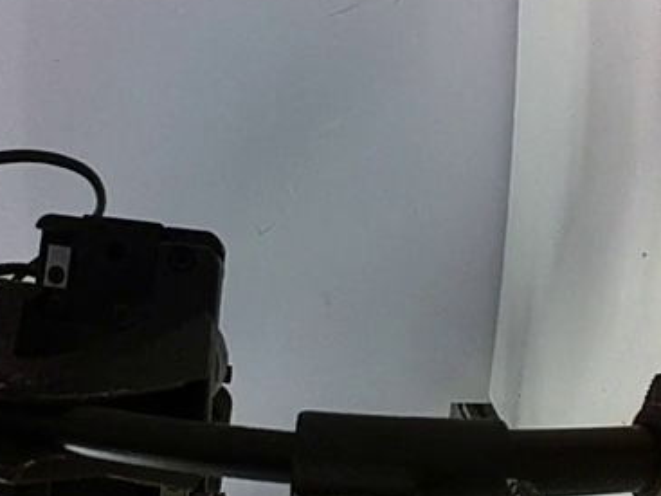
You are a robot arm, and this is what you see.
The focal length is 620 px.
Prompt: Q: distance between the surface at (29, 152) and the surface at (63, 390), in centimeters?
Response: Around 50.3 centimeters.

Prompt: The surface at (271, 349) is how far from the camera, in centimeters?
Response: The camera is 61.2 centimeters from the surface at (271, 349).

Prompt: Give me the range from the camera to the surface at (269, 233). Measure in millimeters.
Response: I'd estimate 585 millimeters.

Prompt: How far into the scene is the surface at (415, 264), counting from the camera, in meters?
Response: About 0.588 meters.

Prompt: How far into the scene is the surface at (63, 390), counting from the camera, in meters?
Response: The camera is 0.133 meters from the surface at (63, 390).

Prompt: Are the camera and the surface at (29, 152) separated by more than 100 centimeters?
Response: nope

